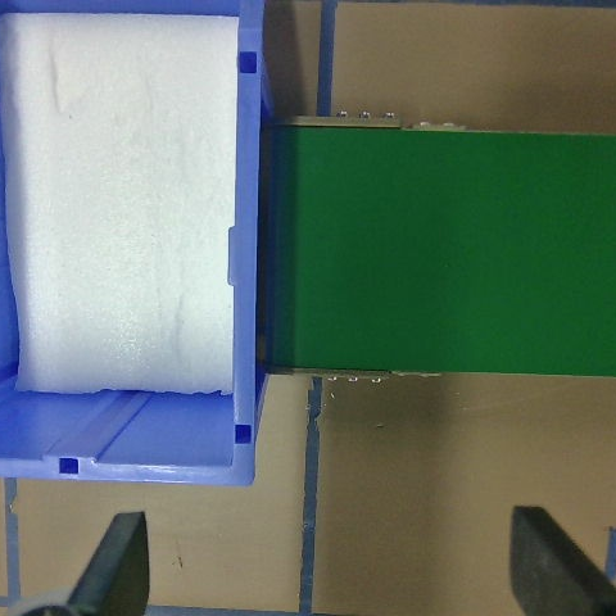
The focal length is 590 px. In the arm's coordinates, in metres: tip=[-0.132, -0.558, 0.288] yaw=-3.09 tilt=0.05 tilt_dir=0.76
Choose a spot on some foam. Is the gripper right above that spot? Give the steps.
Foam: at (118, 103)
Going straight down, the gripper lands at: (311, 354)
Offset right in the picture ~ -0.126 m
Offset up in the picture ~ 0.162 m
Picture right, in the arm's axes = (cos(yaw), sin(yaw)) = (cos(-3.09), sin(-3.09)) = (-0.999, -0.052)
Picture up, in the arm's axes = (-sin(yaw), cos(yaw)) = (0.052, -0.999)
Move = offset right * picture right + offset up * picture up = -0.126 * (-0.999, -0.052) + 0.162 * (0.052, -0.999) = (0.134, -0.155) m
Goal = tip + move = (-0.132, -0.558) + (0.134, -0.155) = (0.002, -0.713) m
Length of the move = sqrt(0.134**2 + (-0.155)**2) = 0.205 m
Lined up (within 0.02 m)? 0.205 >= 0.02, so no
